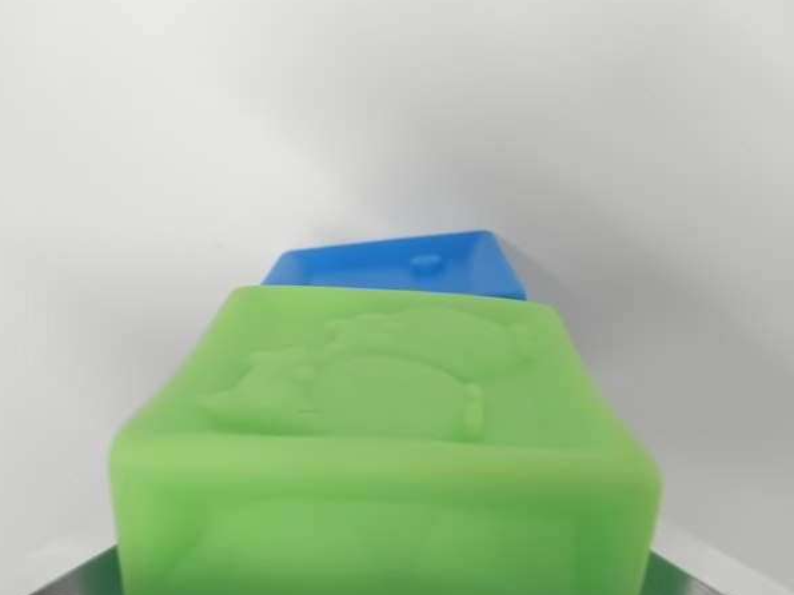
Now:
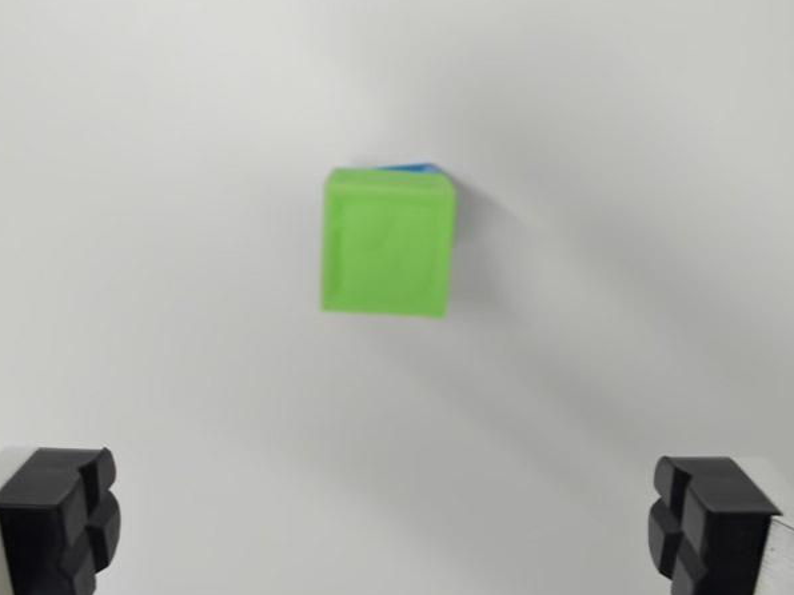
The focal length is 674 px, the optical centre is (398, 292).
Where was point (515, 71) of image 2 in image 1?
[688, 28]
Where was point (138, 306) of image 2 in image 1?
out of view
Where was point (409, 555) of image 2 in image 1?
out of view
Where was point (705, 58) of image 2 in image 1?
out of view
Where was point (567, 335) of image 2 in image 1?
[761, 573]
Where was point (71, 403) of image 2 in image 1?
out of view
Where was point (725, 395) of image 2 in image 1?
out of view
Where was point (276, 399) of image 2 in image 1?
out of view
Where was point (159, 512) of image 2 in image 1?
out of view
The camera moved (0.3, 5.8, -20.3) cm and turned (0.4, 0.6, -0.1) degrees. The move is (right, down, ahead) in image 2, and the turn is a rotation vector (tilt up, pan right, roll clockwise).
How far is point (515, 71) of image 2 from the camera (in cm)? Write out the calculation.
Match in image 1: (688, 28)
Lens distortion: small
Without the rotation = (688, 28) rotated by (-0.4, -0.6, 0.1) degrees = (679, 35)
Parallax in x = 679 − 515 = 164 px
Pixels from centre = 679 − 398 = 281 px
Depth = (focal length × move right − pixels from centre × move ahead) ÷ parallax = (674 × 0.3 − 281 × (-20.3)) ÷ 164 = (202.2 − (-5704.3)) ÷ 164 = 5906.5 ÷ 164 = 36.0 cm
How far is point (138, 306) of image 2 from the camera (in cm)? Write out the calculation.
Match in image 1: out of view, so can't triangulate
Depth by eye ≈ 39.7 cm
